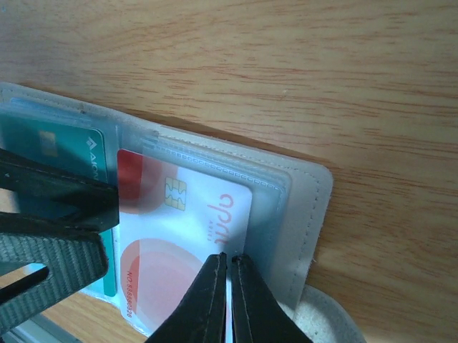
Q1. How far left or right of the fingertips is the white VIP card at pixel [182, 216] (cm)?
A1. left by 1.7

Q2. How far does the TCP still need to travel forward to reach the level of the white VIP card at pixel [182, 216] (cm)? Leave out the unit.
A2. 1.2

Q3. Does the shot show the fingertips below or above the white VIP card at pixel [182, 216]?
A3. below

